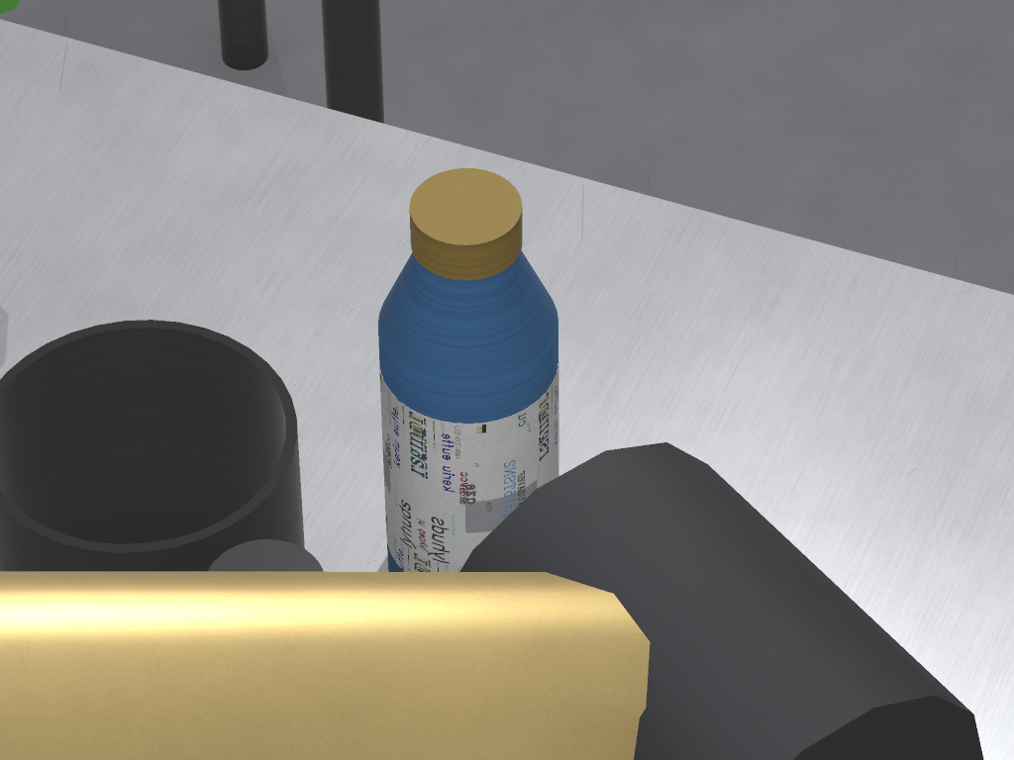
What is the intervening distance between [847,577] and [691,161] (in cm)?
131.2

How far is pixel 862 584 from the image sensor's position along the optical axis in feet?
4.200

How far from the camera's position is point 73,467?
124.6 cm

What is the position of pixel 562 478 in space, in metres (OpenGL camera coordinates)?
(0.011, -0.020, -0.914)

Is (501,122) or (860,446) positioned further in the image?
(501,122)

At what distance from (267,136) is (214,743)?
1.951 feet

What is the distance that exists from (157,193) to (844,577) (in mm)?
264

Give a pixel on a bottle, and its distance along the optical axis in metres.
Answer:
(464, 374), 1.197 metres

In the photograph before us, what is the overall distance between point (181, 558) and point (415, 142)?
284mm

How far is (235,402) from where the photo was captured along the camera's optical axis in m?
1.226

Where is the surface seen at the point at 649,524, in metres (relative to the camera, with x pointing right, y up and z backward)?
(0.029, -0.029, -0.904)

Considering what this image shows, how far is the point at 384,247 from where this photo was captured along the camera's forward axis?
1380 millimetres

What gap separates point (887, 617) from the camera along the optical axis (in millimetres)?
1271

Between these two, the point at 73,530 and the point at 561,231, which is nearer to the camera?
the point at 73,530

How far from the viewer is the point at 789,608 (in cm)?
89.1

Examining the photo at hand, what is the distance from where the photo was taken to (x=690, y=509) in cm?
91.1

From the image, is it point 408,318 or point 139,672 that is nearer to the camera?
point 139,672

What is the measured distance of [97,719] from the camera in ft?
2.725
